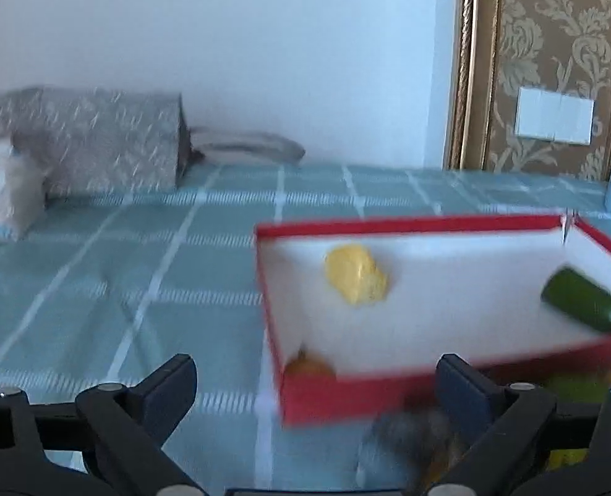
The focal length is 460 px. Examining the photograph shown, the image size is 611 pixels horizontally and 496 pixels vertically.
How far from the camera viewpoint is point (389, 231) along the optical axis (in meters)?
0.394

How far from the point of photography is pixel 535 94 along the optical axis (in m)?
0.724

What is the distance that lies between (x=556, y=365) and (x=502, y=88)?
63.4 cm

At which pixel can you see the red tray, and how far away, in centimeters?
(404, 388), 21.7 centimeters

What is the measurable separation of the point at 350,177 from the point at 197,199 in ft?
0.706

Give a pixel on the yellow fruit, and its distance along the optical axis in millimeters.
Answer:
[356, 275], 316 millimeters

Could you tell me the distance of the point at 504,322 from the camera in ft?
0.996

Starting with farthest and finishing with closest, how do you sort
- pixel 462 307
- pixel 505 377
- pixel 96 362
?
pixel 462 307 > pixel 96 362 > pixel 505 377

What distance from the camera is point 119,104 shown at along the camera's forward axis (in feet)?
1.622

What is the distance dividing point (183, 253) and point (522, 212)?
40.8 cm

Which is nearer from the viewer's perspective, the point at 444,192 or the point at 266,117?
the point at 444,192

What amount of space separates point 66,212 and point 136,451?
479mm

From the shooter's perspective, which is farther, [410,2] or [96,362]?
[410,2]

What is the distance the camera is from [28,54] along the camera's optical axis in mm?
721

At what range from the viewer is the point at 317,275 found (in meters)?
0.359

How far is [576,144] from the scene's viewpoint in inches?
30.12

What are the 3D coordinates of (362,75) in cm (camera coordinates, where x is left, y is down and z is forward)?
(-10.2, -31.2, 79.3)

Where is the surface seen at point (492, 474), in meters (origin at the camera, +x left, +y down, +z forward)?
(-0.030, 0.037, 0.064)

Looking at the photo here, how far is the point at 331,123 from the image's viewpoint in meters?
0.824
